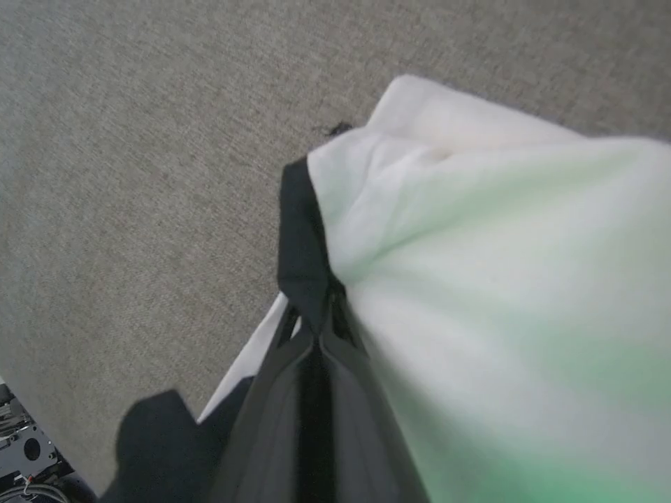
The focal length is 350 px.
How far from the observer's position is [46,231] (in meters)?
0.13

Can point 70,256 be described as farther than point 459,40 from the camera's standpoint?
Yes

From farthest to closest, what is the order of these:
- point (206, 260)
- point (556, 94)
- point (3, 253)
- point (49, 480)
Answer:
point (49, 480) > point (3, 253) > point (206, 260) > point (556, 94)

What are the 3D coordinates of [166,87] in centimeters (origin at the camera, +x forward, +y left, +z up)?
(12.1, 6.2, 6.0)

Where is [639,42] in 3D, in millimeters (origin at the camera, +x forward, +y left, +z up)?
(95, -85, 58)

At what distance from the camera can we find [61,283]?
13.2 cm

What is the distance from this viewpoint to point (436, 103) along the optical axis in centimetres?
10.0

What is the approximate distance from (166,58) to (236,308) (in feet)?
0.31

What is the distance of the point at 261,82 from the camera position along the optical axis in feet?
0.38

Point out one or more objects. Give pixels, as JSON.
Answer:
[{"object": "garment", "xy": [501, 279]}]

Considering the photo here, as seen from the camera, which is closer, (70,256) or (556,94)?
(556,94)

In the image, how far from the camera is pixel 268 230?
114 millimetres

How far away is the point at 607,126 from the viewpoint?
0.306 feet

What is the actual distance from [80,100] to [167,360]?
0.352 feet

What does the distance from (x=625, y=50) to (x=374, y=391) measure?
0.374ft

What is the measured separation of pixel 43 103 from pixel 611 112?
201mm

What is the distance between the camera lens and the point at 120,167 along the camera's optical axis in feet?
0.41

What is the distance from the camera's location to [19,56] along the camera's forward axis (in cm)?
13.9
